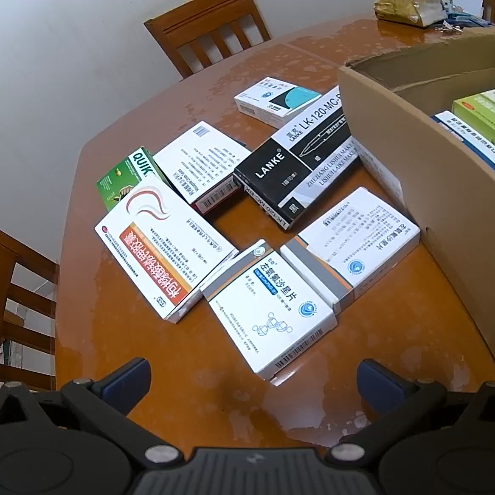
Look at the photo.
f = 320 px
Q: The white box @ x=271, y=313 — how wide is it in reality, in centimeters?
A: Something like 5.6cm.
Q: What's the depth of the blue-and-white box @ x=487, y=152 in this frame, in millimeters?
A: I'd say 158mm.
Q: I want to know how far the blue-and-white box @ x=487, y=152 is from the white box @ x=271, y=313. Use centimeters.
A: Somewhere around 18.4cm.
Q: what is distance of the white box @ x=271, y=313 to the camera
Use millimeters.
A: 190mm.
